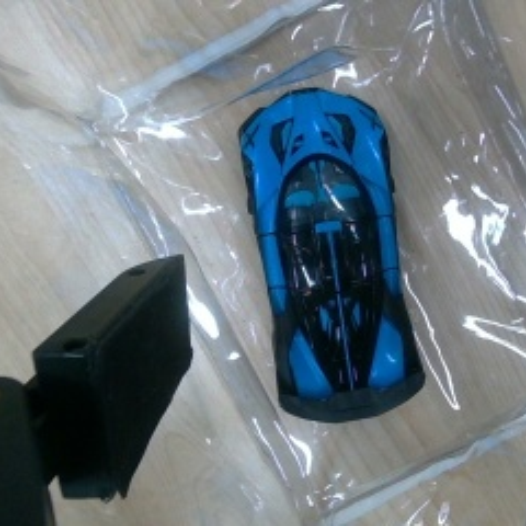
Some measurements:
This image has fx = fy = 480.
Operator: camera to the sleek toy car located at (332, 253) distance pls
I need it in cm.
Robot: about 21.6 centimetres
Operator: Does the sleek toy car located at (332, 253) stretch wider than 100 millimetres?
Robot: no
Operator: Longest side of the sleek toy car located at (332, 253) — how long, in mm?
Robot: about 153 millimetres
